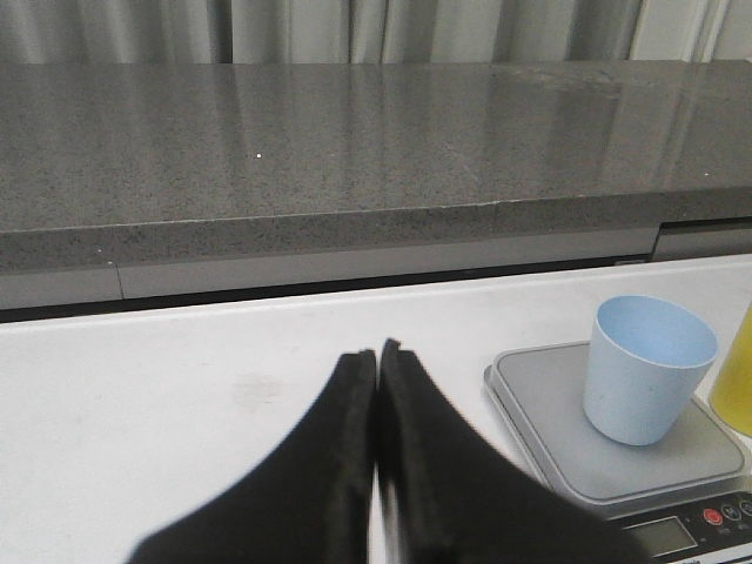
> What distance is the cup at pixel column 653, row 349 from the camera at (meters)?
Looks like 0.400 m.
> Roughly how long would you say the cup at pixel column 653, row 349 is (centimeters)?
About 10.0 cm, I think.
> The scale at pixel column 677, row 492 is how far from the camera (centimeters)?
Depth: 37.1 cm.
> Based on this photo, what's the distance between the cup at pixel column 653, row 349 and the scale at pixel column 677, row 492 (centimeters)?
Estimated: 9.1 cm.
